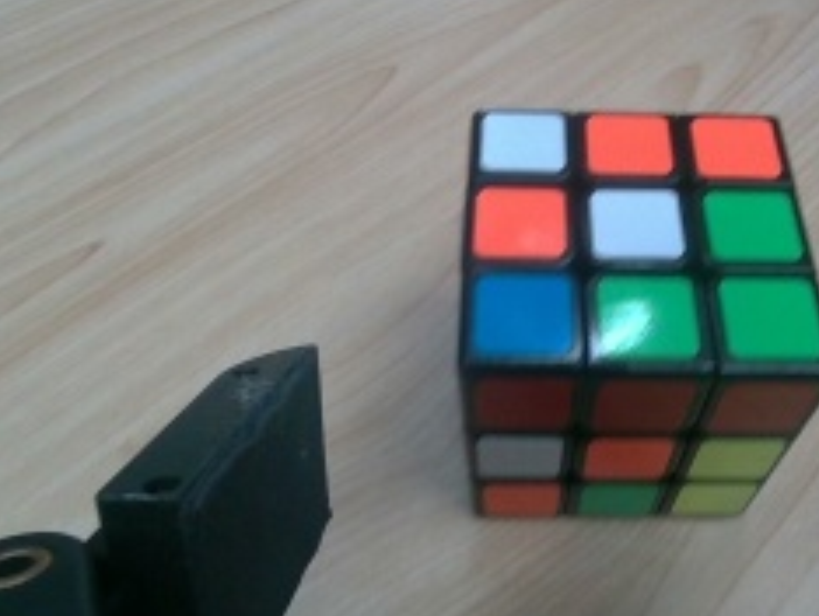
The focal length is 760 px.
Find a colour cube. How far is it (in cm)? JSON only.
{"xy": [652, 362], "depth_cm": 11.0}
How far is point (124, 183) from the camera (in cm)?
20.4
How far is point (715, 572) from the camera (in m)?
0.150
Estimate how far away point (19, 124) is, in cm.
21.6
